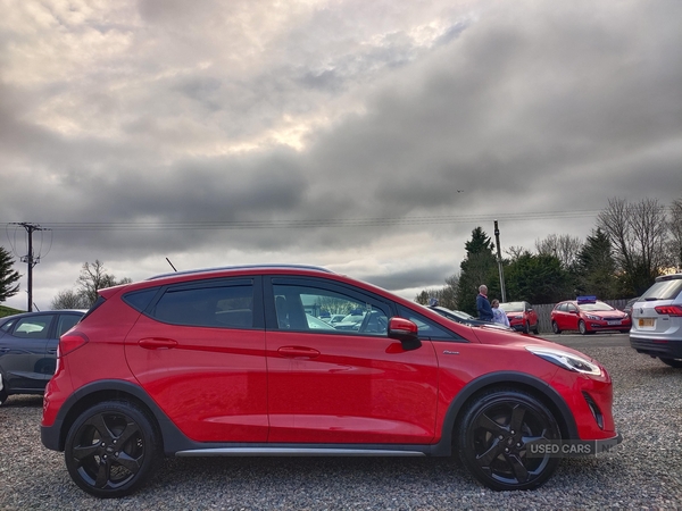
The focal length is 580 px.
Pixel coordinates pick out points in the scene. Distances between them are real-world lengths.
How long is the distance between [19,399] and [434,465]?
9.08 m

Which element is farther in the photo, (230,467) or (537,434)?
(230,467)

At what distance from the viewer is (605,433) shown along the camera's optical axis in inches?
162

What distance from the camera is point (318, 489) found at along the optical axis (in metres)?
4.24

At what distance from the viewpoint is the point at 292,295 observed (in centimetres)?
446

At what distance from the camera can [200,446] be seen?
4.22 m

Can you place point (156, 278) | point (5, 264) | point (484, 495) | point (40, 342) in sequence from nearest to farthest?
1. point (484, 495)
2. point (156, 278)
3. point (40, 342)
4. point (5, 264)

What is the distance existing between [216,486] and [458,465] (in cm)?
195

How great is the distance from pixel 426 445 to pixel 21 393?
305 inches

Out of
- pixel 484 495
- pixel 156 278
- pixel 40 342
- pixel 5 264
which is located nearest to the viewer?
pixel 484 495

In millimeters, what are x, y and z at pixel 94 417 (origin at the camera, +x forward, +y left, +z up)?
(4320, 1848, -1217)

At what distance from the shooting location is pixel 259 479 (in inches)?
179

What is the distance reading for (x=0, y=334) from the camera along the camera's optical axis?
9438 mm

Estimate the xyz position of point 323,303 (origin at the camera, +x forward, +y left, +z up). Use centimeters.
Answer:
(444, 14, -37)

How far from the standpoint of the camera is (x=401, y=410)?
4082 mm

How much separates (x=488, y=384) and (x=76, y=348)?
10.2ft

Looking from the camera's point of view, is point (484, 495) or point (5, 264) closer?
point (484, 495)

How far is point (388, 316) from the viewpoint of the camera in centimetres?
431

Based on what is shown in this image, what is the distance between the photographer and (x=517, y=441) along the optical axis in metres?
4.06

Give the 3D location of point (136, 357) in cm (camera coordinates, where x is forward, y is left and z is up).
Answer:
(435, 154, -77)

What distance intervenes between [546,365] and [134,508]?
308cm

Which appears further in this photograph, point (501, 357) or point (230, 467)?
point (230, 467)

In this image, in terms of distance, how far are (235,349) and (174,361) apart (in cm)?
47
